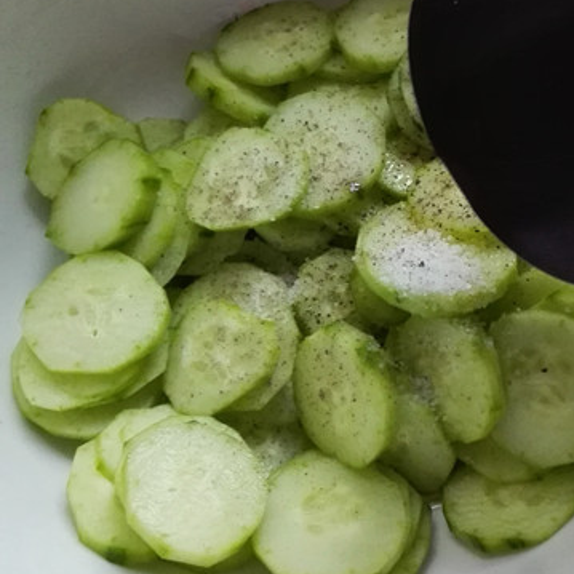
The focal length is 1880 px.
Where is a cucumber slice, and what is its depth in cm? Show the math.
Location: (429, 266)
Edge pixels: (357, 245), (506, 287)
Span in the image = sqrt((506 - 357)^2 + (287 - 245)^2) = 155 px
True span: about 3.9 cm
Depth = focal length * true span / span in the image = 1880 * 3.9 / 155 = 47.3 cm
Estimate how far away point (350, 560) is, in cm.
45.6
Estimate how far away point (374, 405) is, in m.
0.46
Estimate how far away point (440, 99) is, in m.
0.40
